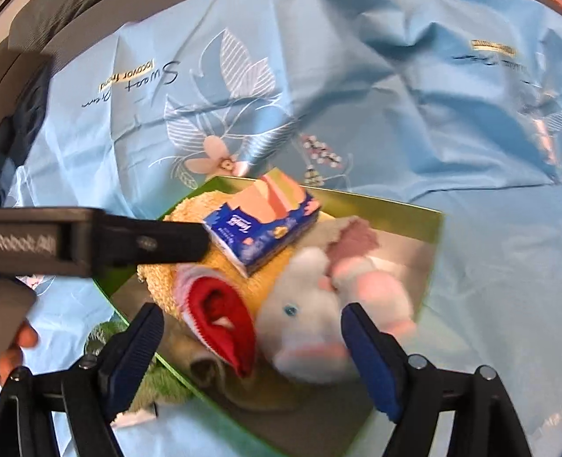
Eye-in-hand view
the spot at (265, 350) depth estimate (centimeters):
15
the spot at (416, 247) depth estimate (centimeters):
22
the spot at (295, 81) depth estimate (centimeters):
27
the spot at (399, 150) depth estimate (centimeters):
35
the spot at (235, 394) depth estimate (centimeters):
16
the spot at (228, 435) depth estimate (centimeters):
15
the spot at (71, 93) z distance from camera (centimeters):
29
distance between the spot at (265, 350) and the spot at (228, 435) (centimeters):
8
